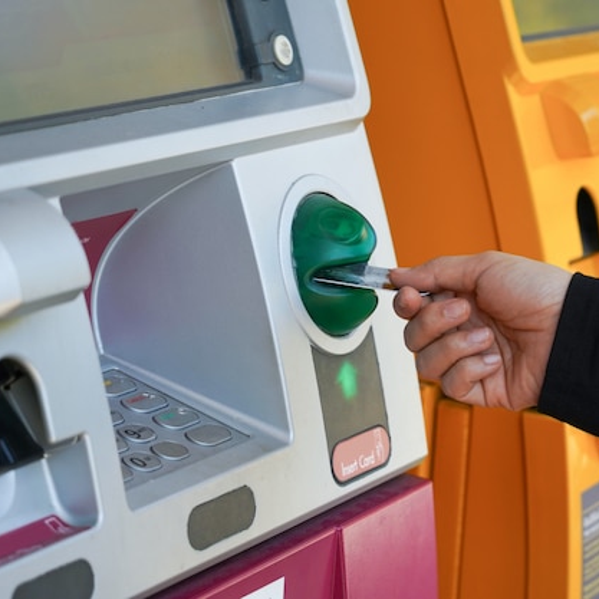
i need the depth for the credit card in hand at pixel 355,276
1.19 metres
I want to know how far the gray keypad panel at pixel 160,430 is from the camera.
1.19 metres
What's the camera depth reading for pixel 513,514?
1.49 metres
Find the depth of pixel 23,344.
1.05 metres
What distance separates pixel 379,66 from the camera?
1.51 metres
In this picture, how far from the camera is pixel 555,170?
1.46 metres
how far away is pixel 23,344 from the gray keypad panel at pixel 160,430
0.17 metres
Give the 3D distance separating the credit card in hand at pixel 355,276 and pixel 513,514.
0.38 metres
